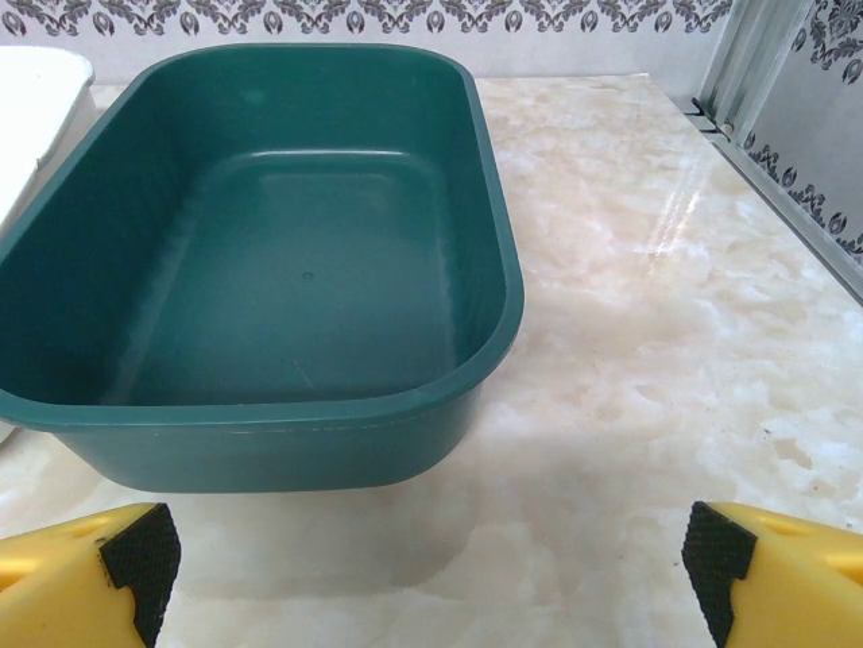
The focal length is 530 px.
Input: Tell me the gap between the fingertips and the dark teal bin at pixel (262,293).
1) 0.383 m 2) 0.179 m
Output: 2) 0.179 m
